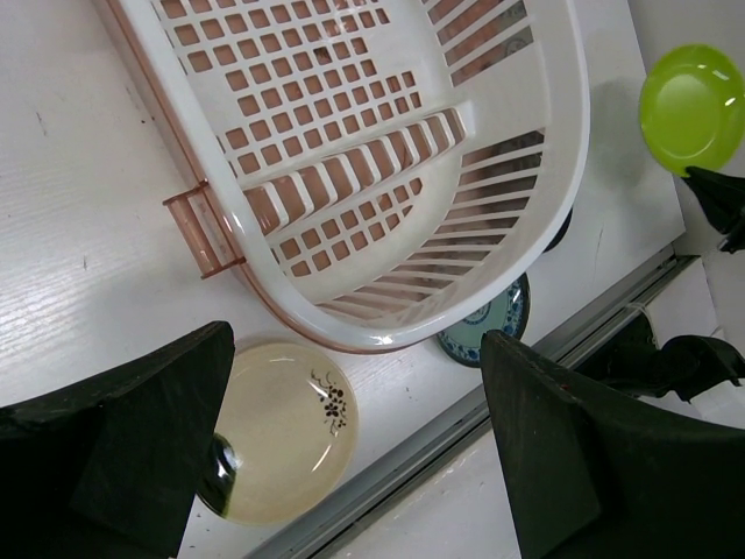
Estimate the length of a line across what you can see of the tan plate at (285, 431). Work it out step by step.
Real size ≈ 15.1 cm
Opposite edges: (261, 524), (310, 348)
Size in pixels = √((310 - 261)² + (524 - 348)²) = 183 px
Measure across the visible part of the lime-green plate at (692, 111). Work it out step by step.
Real size ≈ 13.4 cm
Opposite edges: (692, 44), (692, 165)
Size in pixels = 165 - 44 = 121 px
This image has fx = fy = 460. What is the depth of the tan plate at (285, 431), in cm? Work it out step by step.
Distance = focal length × real size / size in pixels = 460 × 15.1 / 183 = 38.0 cm
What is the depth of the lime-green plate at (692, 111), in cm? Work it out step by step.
Distance = focal length × real size / size in pixels = 460 × 13.4 / 121 = 50.9 cm
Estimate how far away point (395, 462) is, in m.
0.463
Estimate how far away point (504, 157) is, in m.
0.422
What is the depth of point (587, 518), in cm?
7.5
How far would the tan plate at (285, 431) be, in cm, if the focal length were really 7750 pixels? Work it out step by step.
Distance = focal length × real size / size in pixels = 7750 × 15.1 / 183 = 639.5 cm
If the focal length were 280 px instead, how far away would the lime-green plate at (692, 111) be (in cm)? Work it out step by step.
Distance = focal length × real size / size in pixels = 280 × 13.4 / 121 = 31.0 cm
